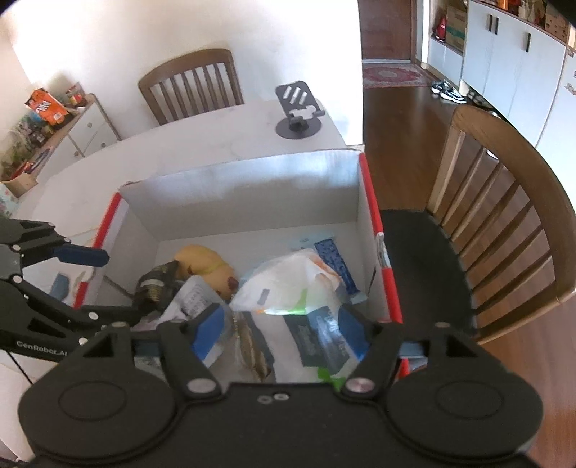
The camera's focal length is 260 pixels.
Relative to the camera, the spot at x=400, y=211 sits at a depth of 69.4 cm.
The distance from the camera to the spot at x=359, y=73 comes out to 103.9 cm.
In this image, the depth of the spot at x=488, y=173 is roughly 118.4 cm.
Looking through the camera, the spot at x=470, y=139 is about 143.3 cm away.
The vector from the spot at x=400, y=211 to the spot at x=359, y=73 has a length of 79.7 cm.
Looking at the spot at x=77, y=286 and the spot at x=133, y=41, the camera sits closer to the spot at x=77, y=286.
